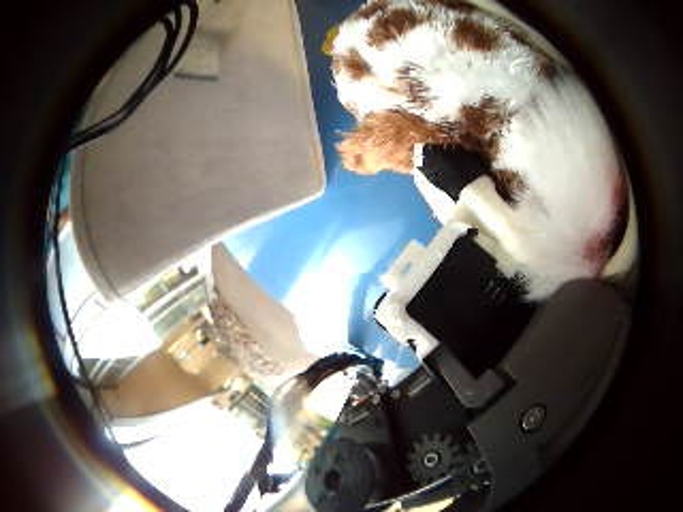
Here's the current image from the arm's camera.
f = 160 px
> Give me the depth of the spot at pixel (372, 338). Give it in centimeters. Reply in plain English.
The depth of the spot at pixel (372, 338) is 20.5 cm.
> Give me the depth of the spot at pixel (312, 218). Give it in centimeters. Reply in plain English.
The depth of the spot at pixel (312, 218) is 15.9 cm.
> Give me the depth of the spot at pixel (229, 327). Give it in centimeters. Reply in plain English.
The depth of the spot at pixel (229, 327) is 365.0 cm.
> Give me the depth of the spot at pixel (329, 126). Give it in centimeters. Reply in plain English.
The depth of the spot at pixel (329, 126) is 11.2 cm.
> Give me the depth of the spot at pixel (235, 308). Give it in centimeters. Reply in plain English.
The depth of the spot at pixel (235, 308) is 295.8 cm.
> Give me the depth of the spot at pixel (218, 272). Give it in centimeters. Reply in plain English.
The depth of the spot at pixel (218, 272) is 248.0 cm.
